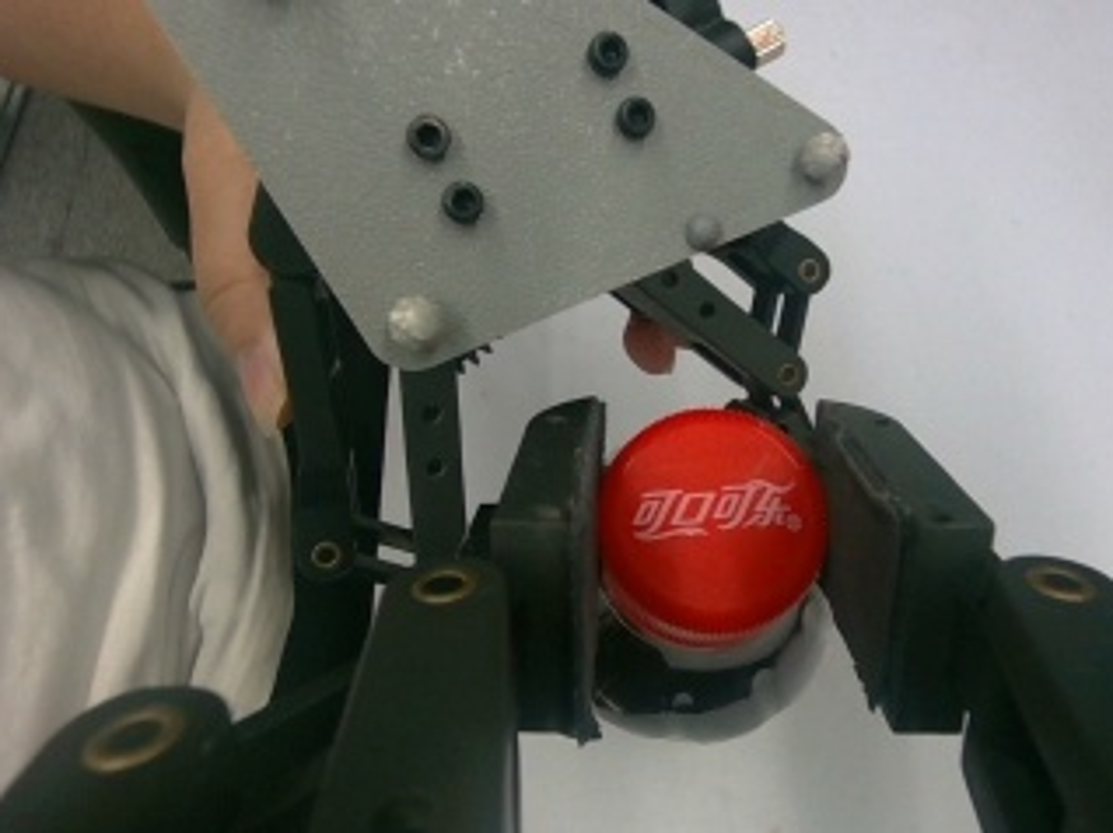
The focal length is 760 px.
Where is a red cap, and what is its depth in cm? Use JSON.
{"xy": [712, 530], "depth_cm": 9.5}
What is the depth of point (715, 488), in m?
0.096
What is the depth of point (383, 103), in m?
0.097
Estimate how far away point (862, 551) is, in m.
0.088
